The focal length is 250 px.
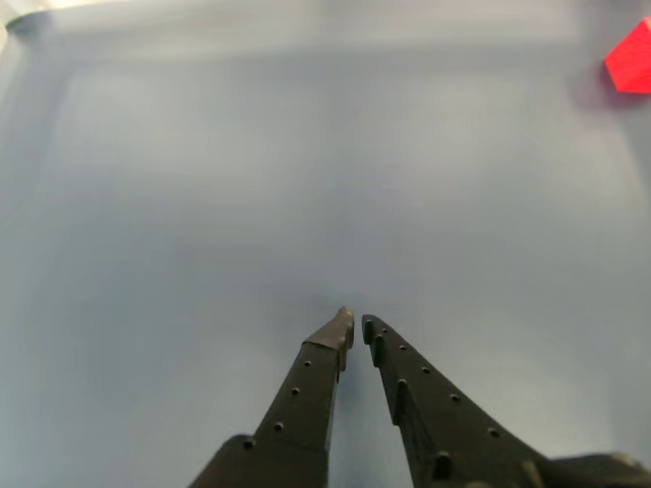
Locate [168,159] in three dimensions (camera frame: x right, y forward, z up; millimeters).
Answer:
(-99, 164, 56)

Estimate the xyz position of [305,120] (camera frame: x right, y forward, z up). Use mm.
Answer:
(-8, 162, 80)

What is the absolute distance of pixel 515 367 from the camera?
123 mm

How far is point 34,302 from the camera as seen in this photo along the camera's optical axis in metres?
0.150

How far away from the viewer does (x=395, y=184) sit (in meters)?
0.148

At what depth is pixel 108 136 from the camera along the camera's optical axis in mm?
173

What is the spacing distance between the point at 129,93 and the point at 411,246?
22.3 centimetres

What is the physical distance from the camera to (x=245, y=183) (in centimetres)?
15.6

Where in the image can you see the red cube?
(630,59)

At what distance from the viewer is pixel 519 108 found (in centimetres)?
15.3

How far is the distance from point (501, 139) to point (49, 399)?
0.987 ft

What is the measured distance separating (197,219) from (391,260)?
0.118 meters

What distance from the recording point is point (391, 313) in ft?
0.435

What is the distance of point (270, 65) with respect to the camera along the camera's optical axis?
17.4 cm

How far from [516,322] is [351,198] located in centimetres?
10.7
